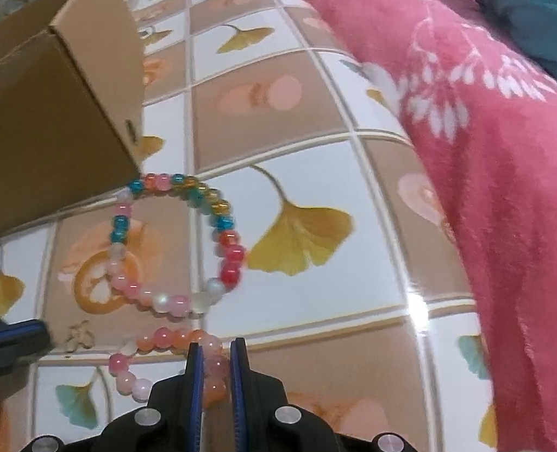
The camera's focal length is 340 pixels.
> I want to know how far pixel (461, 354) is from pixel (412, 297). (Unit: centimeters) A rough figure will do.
3 cm
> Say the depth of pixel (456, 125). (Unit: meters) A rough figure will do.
0.20 m
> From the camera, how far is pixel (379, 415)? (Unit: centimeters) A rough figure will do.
11 cm
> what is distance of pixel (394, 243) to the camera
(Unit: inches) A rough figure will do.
6 in
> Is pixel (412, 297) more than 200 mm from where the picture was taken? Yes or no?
No
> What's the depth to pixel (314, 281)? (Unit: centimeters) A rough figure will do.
14 cm
